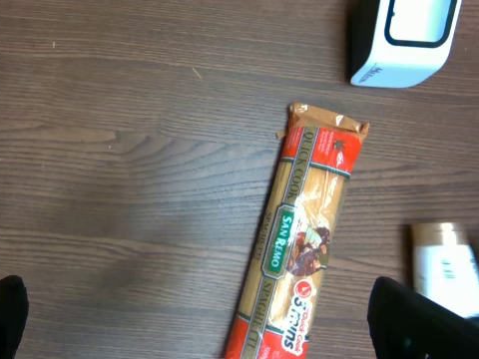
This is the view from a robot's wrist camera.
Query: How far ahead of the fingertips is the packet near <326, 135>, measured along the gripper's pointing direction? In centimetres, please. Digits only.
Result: 27.4
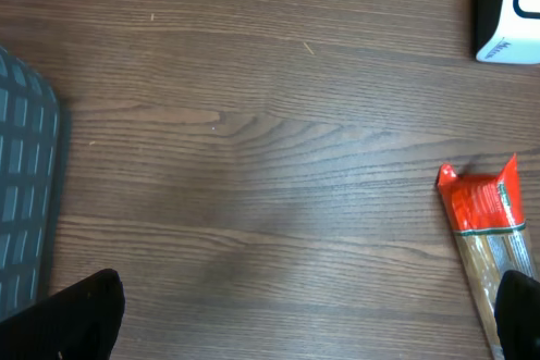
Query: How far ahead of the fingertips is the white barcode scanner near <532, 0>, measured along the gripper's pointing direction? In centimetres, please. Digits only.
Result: 31.1
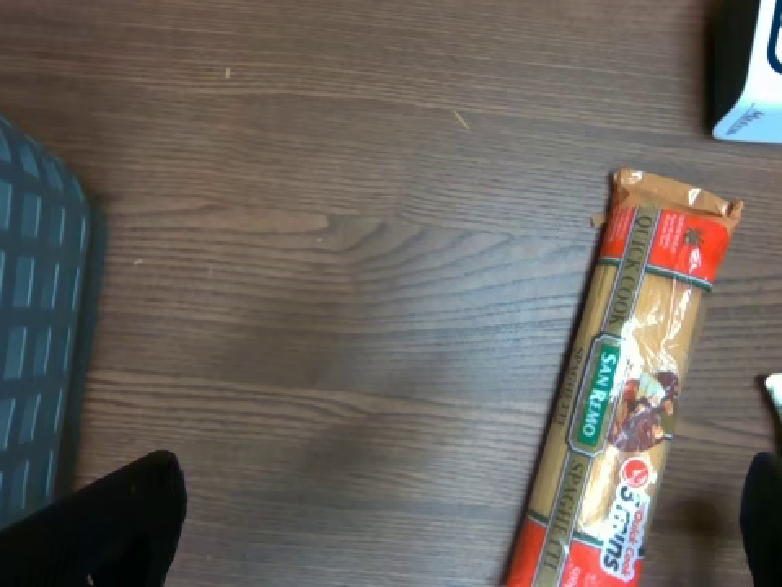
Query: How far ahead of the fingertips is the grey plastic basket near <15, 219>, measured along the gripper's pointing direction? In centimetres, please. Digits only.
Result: 19.0
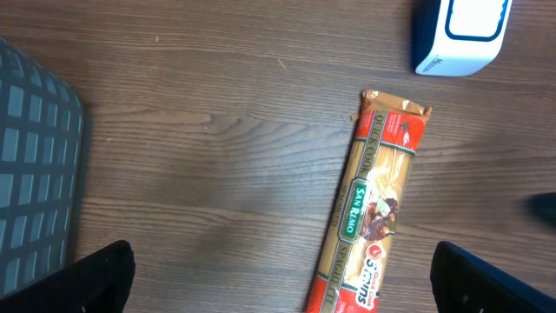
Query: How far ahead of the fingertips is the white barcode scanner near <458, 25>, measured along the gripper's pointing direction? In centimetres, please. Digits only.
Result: 31.1
